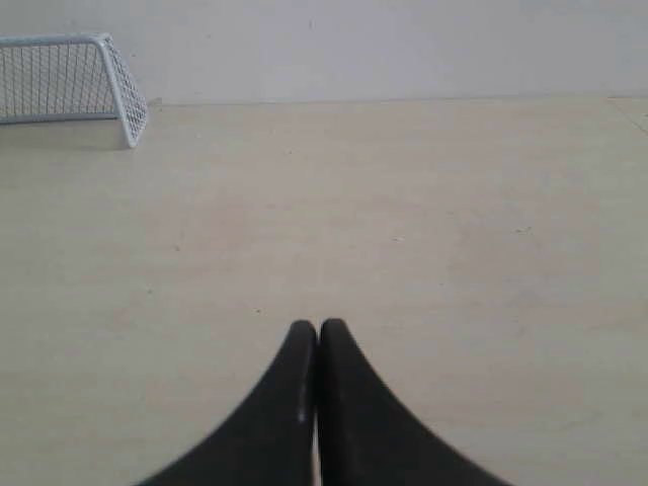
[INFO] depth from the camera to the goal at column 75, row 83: 620 mm
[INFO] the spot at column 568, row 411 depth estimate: 285 mm
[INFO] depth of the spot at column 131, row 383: 306 mm
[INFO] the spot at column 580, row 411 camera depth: 285 mm
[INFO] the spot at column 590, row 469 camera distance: 258 mm
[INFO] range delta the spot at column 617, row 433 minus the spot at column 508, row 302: -83 mm
